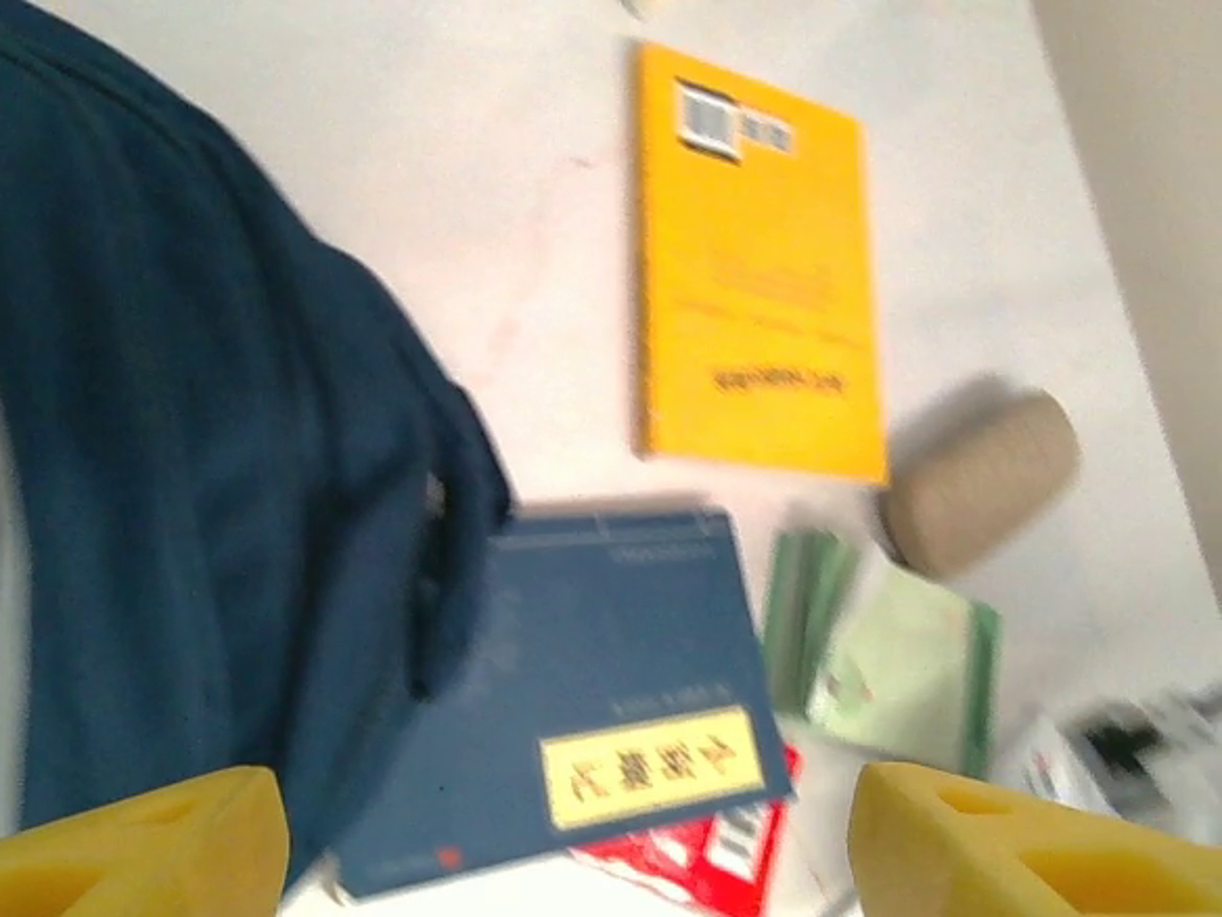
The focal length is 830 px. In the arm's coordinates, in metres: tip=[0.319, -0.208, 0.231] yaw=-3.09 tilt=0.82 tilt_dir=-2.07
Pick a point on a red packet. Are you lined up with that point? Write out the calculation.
Red packet: at (708, 863)
Where the gripper would land if it went straight down: (304, 742)
Gap right in the image ≈ 0.181 m
Gap up in the image ≈ -0.059 m
Image right, in the arm's axes = (cos(yaw), sin(yaw)) = (cos(-3.09), sin(-3.09)) = (-0.999, -0.052)
Image up, in the arm's axes = (-sin(yaw), cos(yaw)) = (0.052, -0.999)
Move = gap right * image right + gap up * image up = 0.181 * (-0.999, -0.052) + (-0.059) * (0.052, -0.999) = (-0.184, 0.050) m
Target = tip + move = (0.319, -0.208) + (-0.184, 0.050) = (0.135, -0.158) m
Distance to move = sqrt((-0.184)^2 + 0.050^2) = 0.191 m
Lined up (within 0.02 m)? 0.191 >= 0.02, so no
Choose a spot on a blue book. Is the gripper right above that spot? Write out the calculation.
Blue book: at (605, 712)
Where the gripper would land if it went straight down: (304, 742)
Gap right in the image ≈ 0.125 m
Gap up in the image ≈ 0.005 m
Image right, in the arm's axes = (cos(yaw), sin(yaw)) = (cos(-3.09), sin(-3.09)) = (-0.999, -0.052)
Image up, in the arm's axes = (-sin(yaw), cos(yaw)) = (0.052, -0.999)
Move = gap right * image right + gap up * image up = 0.125 * (-0.999, -0.052) + 0.005 * (0.052, -0.999) = (-0.125, -0.011) m
Target = tip + move = (0.319, -0.208) + (-0.125, -0.011) = (0.194, -0.219) m
Distance to move = sqrt((-0.125)^2 + (-0.011)^2) = 0.125 m
Lined up (within 0.02 m)? 0.125 >= 0.02, so no
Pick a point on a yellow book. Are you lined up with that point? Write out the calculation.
Yellow book: at (758, 361)
Where the gripper would land if it went straight down: (304, 742)
Gap right in the image ≈ 0.215 m
Gap up in the image ≈ 0.166 m
Image right, in the arm's axes = (cos(yaw), sin(yaw)) = (cos(-3.09), sin(-3.09)) = (-0.999, -0.052)
Image up, in the arm's axes = (-sin(yaw), cos(yaw)) = (0.052, -0.999)
Move = gap right * image right + gap up * image up = 0.215 * (-0.999, -0.052) + 0.166 * (0.052, -0.999) = (-0.206, -0.177) m
Target = tip + move = (0.319, -0.208) + (-0.206, -0.177) = (0.113, -0.385) m
Distance to move = sqrt((-0.206)^2 + (-0.177)^2) = 0.272 m
Lined up (within 0.02 m)? 0.272 >= 0.02, so no
